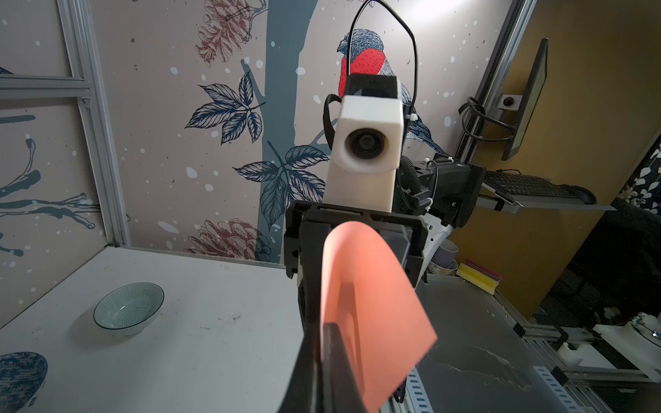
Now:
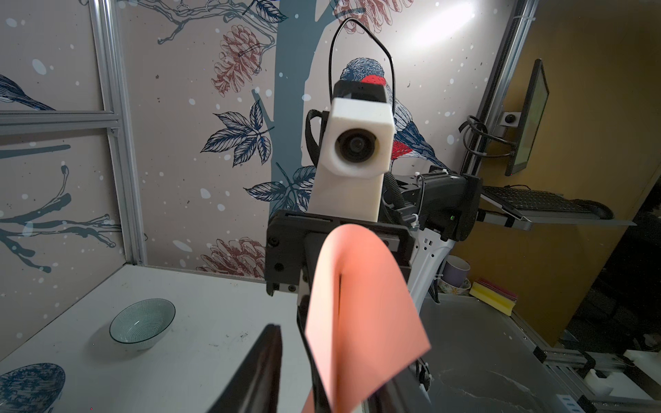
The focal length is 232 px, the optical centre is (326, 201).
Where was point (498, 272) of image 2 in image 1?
[484, 254]
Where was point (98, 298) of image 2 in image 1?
[79, 282]
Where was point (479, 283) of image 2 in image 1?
[466, 264]
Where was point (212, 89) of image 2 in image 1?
[197, 58]
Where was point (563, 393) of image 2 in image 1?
[539, 365]
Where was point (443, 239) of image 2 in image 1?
[443, 224]
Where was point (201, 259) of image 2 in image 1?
[188, 241]
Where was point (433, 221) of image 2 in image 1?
[435, 207]
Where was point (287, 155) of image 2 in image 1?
[279, 133]
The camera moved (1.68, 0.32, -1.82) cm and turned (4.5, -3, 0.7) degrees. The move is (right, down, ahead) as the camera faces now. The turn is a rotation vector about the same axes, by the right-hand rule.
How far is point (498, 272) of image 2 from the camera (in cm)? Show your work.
Same point in image 1: (484, 254)
Lens distortion: small
With the camera's turn undone = (484, 254) rotated by (-4.5, 3, -0.7) degrees = (507, 274)
Parallax in x = 507 − 498 = 9 px, too small to triangulate
Depth by eye ≈ 91.8 cm
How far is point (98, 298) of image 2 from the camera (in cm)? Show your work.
Same point in image 1: (79, 282)
Lens distortion: small
With the camera's turn undone = (79, 282) rotated by (-4.5, 3, -0.7) degrees = (98, 301)
Parallax in y = 301 − 298 = 3 px, too small to triangulate
Depth by eye ≈ 60.0 cm
